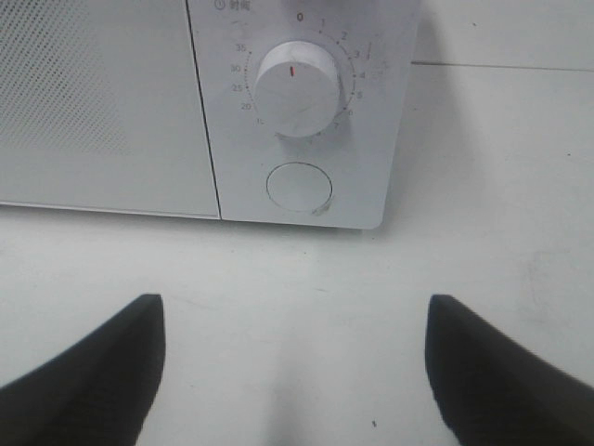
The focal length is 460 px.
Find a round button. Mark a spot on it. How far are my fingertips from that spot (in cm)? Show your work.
Where the fingertips would meet: pixel (298, 325), depth: about 12.0 cm
Round button: pixel (298, 187), depth: about 24.9 cm
Ahead = object depth - fingertip depth = 24.9 - 12.0 = 12.9 cm
Right of the fingertips: about 0.0 cm
Down from the fingertips: about -4.1 cm
Total distance = sqrt(ahead^2 + right^2 + down^2) = sqrt(12.9^2 + 0.0^2 + (-4.1)^2) = 13.5 cm
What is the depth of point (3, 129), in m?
0.245
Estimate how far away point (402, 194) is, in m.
0.315
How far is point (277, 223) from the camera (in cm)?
27.0
